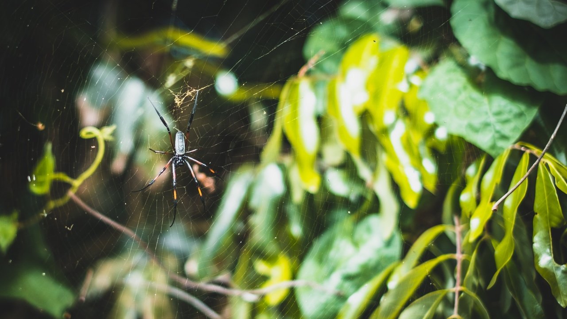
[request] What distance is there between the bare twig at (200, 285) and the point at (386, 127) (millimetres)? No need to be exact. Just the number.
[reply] 226
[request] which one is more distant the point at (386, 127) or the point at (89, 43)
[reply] point at (89, 43)
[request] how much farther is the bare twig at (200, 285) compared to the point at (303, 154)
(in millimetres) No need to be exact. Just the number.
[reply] 78
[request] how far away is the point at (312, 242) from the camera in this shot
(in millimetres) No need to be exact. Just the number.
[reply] 328
